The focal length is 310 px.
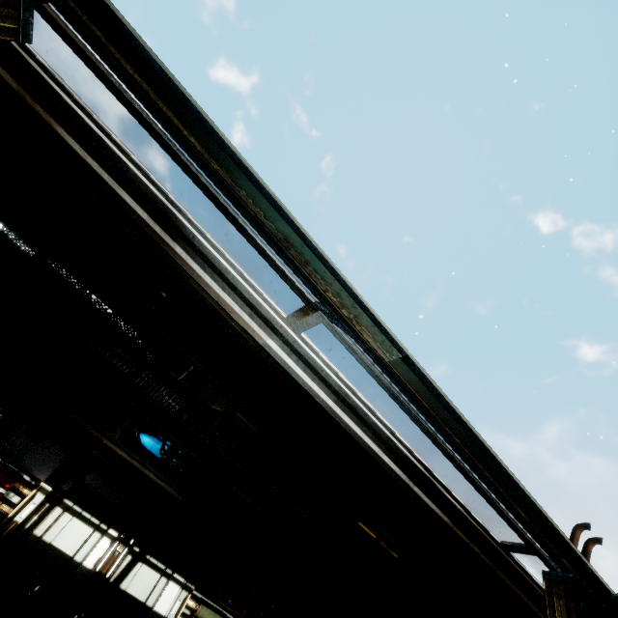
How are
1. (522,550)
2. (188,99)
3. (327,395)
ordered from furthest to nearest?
(522,550), (327,395), (188,99)

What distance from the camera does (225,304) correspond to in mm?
2912

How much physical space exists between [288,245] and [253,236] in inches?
47.9

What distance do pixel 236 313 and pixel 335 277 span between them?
2009mm

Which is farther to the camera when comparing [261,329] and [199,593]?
[199,593]

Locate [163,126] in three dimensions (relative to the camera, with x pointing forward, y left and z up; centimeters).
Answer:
(142, 67, 84)

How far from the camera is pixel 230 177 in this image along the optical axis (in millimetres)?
1010

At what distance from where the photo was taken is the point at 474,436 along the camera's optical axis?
1.28 metres

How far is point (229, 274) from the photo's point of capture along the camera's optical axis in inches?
104

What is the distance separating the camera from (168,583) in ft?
22.3

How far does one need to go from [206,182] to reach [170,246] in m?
0.87

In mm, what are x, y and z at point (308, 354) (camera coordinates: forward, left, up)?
(2861, 4, -425)

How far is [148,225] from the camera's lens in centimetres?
268

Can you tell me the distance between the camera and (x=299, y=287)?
233 cm

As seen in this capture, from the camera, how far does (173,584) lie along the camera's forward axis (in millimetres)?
6855

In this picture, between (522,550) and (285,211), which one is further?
(522,550)

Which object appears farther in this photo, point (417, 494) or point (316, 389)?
point (417, 494)

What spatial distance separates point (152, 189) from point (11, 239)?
4.02m

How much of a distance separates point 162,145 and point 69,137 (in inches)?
37.9

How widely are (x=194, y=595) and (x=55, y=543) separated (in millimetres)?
3254

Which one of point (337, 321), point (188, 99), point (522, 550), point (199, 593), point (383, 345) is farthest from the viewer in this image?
point (199, 593)

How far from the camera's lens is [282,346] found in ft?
9.65

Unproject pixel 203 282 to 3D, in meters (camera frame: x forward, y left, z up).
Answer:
(2.85, 0.97, 0.24)
